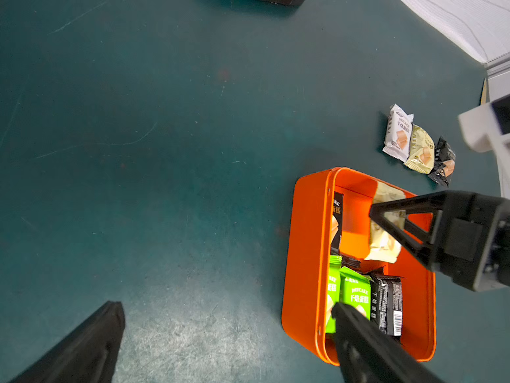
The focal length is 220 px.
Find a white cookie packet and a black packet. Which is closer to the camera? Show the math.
White cookie packet: pixel (399, 122), depth ≈ 36.0 cm
Black packet: pixel (443, 169), depth ≈ 40.1 cm
Comparison: 36.0 < 40.1
Closer to the camera: white cookie packet
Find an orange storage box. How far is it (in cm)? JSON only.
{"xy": [315, 187], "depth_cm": 24.0}
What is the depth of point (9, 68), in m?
0.179
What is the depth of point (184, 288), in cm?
21.3
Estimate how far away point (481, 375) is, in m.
0.389
